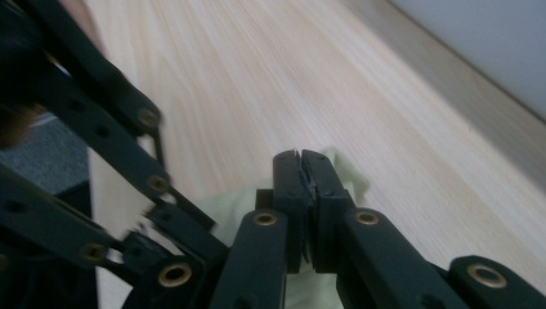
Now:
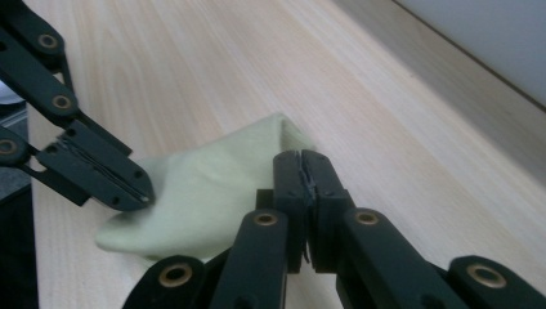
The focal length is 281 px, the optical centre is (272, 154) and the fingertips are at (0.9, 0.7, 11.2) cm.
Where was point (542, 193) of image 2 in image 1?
out of view
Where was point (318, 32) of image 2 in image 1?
[373, 76]
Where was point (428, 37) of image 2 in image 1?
[485, 89]
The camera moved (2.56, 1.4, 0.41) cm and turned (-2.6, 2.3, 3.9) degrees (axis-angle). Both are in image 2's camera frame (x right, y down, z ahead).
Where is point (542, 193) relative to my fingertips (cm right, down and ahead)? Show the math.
Same point in image 1: out of view, so can't triangulate
Depth ≈ 11.7 cm
Right of the camera ≈ 11.4 cm
Down from the camera ≈ 1.7 cm
Offset = (right, down, depth) − fingertips = (11.4, 1.7, 11.7) − (0.9, 0.7, 11.2) = (10.5, 1.0, 0.5) cm
Would closing now pinch that exact spot? no
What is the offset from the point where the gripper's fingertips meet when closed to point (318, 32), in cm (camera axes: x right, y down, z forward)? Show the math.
Same point in image 1: (373, 76)
Lens distortion: small
With the camera's turn undone = (373, 76) rotated by (2.6, -2.3, -3.9) degrees = (356, 57)
Shift in x = 356 − 318 = 38 px
Pixels from centre = 356 − 272 = 84 px
Depth = (focal length × move right − pixels from centre × move ahead) ÷ shift = (281 × 2.56 − 84 × 0.41) ÷ 38 = (719.36 − 34.44) ÷ 38 = 684.92 ÷ 38 = 18.0 cm
Right of the camera = (x − centre x) × depth ÷ focal length = (318 − 272) × 18.0 ÷ 281 = 2.9 cm
Down from the camera = (y − centre y) × depth ÷ focal length = (32 − 154) × 18.0 ÷ 281 = -7.8 cm
Offset = (right, down, depth) − fingertips = (2.9, -7.8, 18.0) − (0.9, 0.7, 11.2) = (2.0, -8.5, 6.8) cm
Would closing now pinch that exact spot? no
